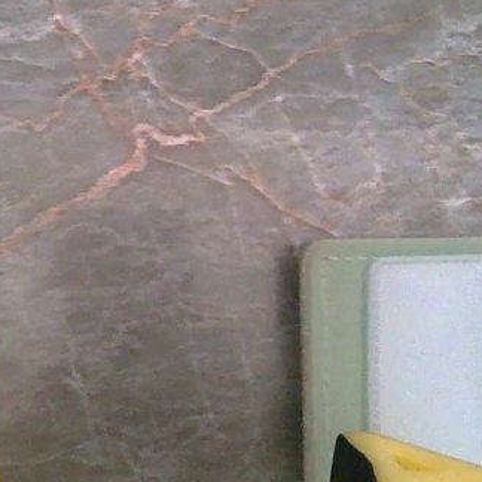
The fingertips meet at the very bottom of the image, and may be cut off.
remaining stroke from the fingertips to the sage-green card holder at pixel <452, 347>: 3.0cm.
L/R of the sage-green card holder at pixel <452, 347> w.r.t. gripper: Right.
